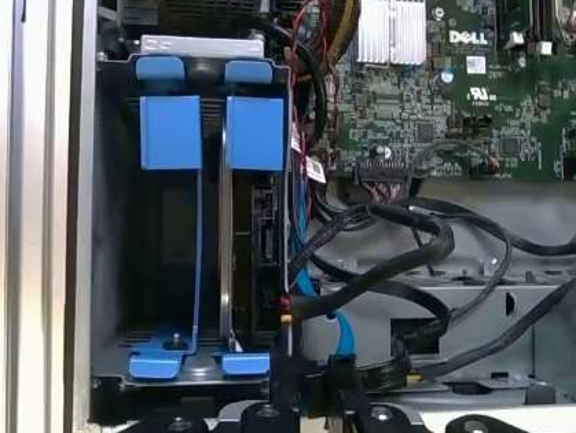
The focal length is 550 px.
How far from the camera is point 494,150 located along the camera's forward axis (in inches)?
14.09

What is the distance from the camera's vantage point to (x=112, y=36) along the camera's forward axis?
20.3 cm

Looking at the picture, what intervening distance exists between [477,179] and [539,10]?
11.7 cm

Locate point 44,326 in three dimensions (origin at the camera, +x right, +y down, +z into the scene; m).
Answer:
(-0.148, 0.067, 0.324)

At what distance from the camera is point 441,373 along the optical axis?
0.253 metres

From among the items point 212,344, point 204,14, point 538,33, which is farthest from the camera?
point 538,33

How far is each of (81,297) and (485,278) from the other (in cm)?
20.5

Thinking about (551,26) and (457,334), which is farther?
(551,26)

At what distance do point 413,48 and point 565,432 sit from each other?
0.778 feet

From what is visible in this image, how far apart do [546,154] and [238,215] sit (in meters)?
0.255

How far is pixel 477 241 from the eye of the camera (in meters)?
0.364

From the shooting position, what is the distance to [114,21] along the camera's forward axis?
200 mm

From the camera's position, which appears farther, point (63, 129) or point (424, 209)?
point (424, 209)

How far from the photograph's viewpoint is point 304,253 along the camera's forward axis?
0.225 metres

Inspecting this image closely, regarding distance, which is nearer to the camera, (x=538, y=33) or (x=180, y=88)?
(x=180, y=88)

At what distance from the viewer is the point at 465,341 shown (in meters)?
0.264

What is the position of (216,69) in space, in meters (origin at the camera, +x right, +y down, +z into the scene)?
(-0.026, -0.054, 0.200)

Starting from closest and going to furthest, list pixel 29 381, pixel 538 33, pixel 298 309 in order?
pixel 298 309, pixel 29 381, pixel 538 33

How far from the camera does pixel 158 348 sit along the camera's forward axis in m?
0.207

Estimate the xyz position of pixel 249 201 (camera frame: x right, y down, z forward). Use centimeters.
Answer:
(-1.4, -0.6, 19.9)

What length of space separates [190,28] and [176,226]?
0.117 meters

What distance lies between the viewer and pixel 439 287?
0.266 meters

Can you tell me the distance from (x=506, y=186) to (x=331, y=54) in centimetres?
16.4
